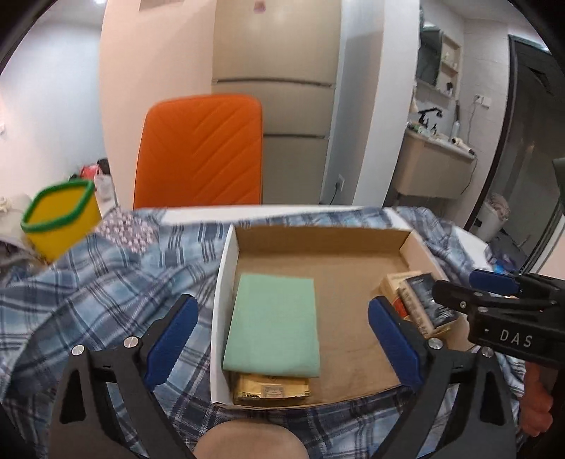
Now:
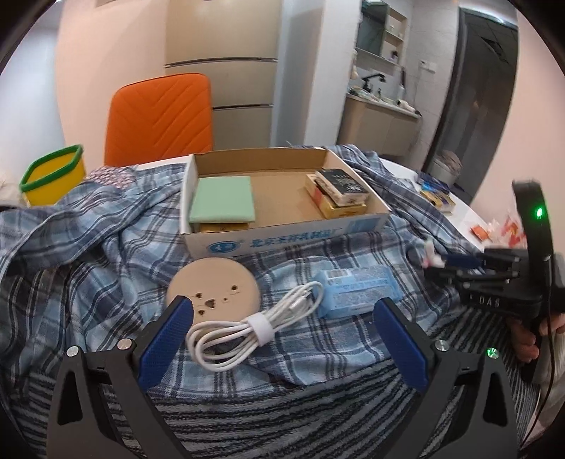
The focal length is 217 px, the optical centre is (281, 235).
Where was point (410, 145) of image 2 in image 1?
[463, 189]
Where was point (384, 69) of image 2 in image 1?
[439, 102]
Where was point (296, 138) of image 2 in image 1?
[350, 175]
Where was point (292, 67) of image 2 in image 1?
[349, 96]
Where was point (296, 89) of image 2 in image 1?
[353, 121]
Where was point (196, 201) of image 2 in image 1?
[235, 328]
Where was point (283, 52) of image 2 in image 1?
[340, 78]
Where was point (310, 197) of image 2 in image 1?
hidden
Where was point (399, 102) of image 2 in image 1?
[454, 140]
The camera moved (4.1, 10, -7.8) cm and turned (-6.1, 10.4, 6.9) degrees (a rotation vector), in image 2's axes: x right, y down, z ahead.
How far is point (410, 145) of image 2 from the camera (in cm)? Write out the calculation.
In image 1: (463, 189)
Lens distortion: too large to triangulate
Depth ≈ 155.9 cm
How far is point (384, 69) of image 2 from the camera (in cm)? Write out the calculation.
In image 1: (439, 102)
Lens distortion: too large to triangulate
Depth ≈ 137.6 cm
